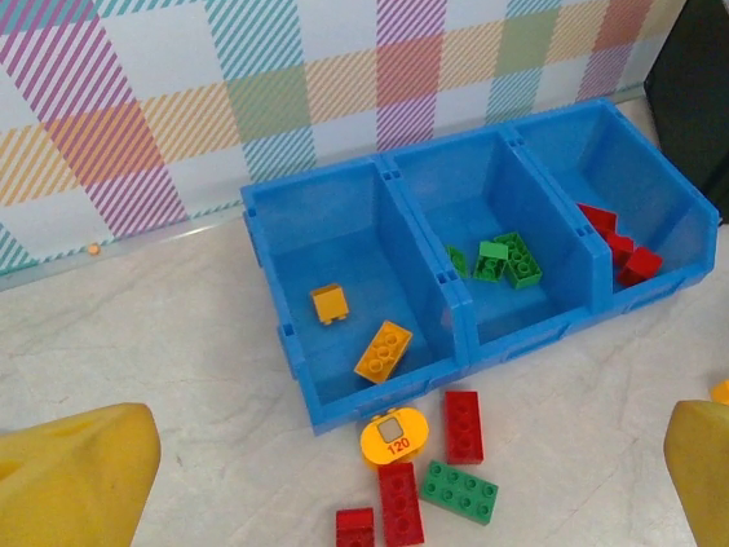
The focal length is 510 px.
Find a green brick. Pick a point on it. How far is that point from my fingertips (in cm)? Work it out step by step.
Where the fingertips would meet: pixel (410, 430), depth ≈ 9.3 cm
Green brick: pixel (458, 492), depth ≈ 44.2 cm
Forward = object depth - fingertip depth = 44.2 - 9.3 = 34.9 cm
Right of the fingertips ≈ 4.5 cm
Down from the fingertips ≈ 18.7 cm
Straight-line distance = √(forward² + right² + down²) = √(34.9² + 4.5² + 18.7²) = 39.8 cm
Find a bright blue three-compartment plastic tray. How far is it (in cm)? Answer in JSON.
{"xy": [366, 224], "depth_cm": 62.0}
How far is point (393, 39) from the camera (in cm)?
58.8
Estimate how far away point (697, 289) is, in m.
0.61
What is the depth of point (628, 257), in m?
0.59
